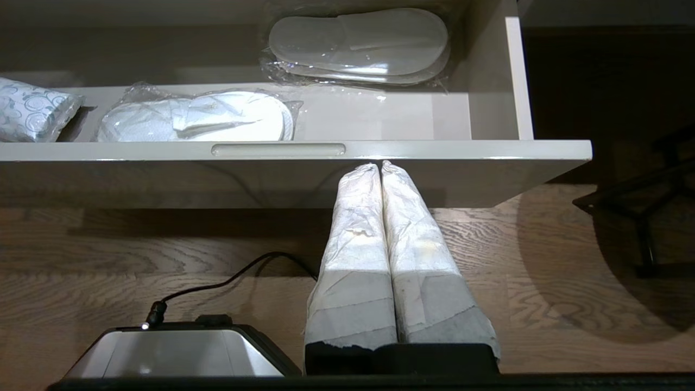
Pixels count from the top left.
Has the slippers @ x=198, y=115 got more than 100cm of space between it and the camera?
no

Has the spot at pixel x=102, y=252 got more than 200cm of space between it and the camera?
no

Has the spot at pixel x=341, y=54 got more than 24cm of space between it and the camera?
yes

